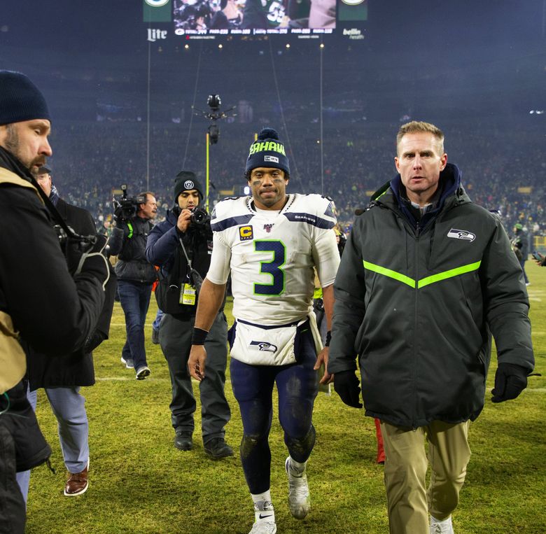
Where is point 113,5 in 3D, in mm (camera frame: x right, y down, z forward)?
(-13804, -22633, 52594)

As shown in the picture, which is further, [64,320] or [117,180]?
[117,180]

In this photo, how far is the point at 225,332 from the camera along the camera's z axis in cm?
473

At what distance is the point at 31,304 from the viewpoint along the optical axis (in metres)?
1.58

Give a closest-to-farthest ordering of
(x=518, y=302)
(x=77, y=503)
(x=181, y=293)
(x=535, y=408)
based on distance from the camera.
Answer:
(x=518, y=302) < (x=77, y=503) < (x=181, y=293) < (x=535, y=408)

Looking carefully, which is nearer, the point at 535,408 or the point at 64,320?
the point at 64,320

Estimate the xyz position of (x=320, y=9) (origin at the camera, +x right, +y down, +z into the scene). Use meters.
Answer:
(3.13, -17.05, 40.16)

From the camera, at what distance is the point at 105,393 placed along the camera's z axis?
19.8ft

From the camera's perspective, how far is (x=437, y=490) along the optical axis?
2.85 meters

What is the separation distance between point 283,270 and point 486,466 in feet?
6.95

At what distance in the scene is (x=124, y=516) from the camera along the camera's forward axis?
345cm

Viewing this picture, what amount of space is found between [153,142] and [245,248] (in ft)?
154

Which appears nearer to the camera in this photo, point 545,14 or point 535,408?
point 535,408

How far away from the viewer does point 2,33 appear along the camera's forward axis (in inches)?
1966

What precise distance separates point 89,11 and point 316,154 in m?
23.7

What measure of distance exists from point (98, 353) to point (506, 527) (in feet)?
19.2

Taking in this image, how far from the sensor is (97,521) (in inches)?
133

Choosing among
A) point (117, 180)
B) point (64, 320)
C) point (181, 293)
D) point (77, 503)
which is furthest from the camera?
point (117, 180)

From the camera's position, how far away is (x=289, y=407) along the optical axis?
3.23 meters

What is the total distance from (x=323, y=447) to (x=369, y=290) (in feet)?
7.29

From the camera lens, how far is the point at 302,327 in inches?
132

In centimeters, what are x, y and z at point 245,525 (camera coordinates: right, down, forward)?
(-15, 143, 335)

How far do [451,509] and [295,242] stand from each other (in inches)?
60.5
